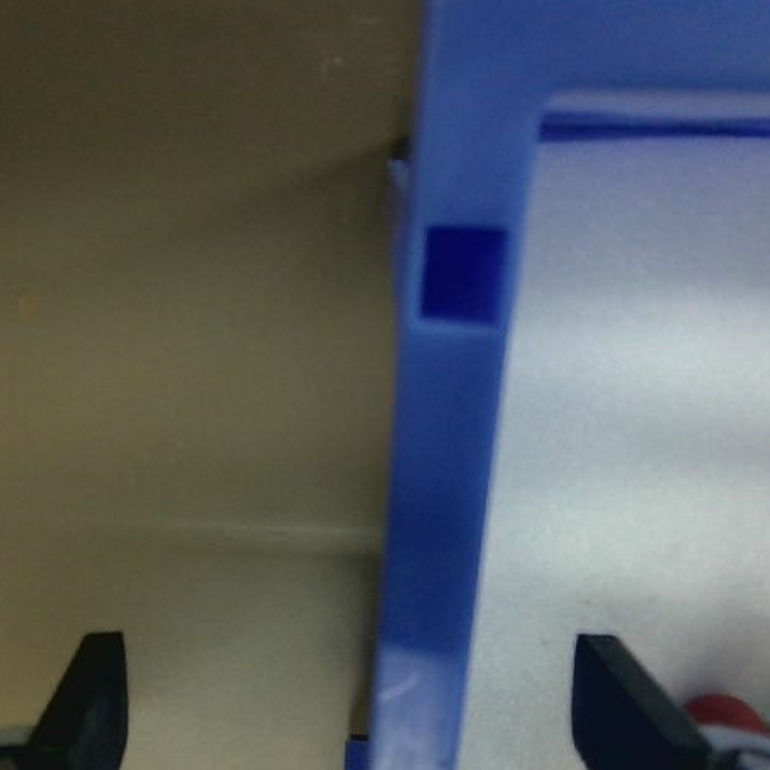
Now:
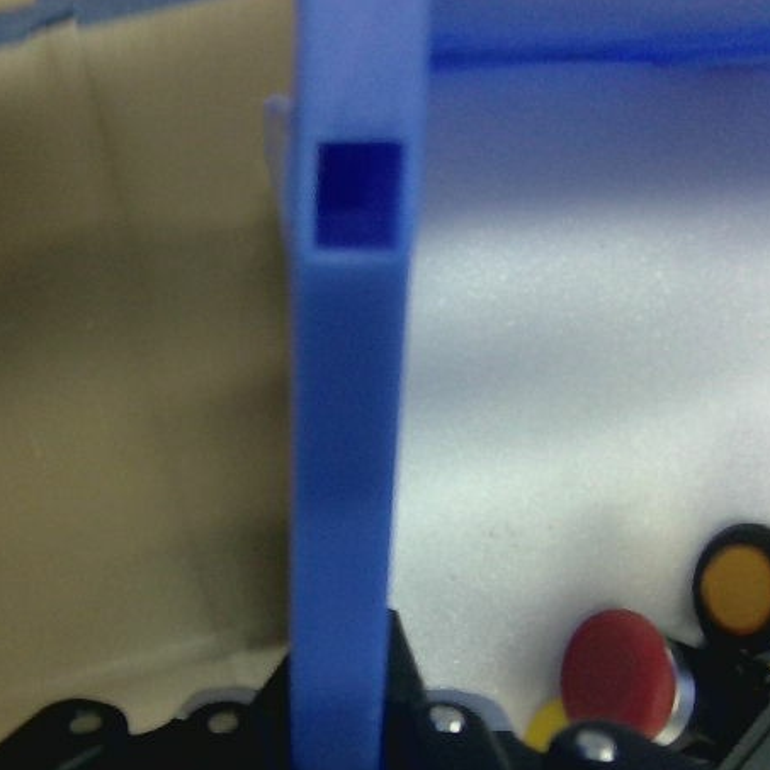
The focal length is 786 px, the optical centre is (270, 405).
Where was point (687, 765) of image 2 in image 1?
on the gripper
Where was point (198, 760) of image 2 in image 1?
on the gripper
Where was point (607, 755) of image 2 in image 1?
on the gripper
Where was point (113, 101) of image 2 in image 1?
out of view
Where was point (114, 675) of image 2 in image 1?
[350, 524]
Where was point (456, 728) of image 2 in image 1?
on the gripper
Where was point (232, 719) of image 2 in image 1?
on the gripper
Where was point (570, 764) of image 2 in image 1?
on the gripper
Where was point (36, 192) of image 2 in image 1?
out of view
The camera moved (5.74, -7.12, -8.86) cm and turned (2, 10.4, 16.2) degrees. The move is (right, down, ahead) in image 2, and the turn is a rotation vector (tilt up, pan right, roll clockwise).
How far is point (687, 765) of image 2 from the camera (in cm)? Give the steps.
Same point in image 1: it moves with the camera, so can't triangulate
Estimated depth ≈ 10.1 cm
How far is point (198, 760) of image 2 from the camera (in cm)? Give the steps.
Same point in image 1: it moves with the camera, so can't triangulate
Estimated depth ≈ 10.4 cm
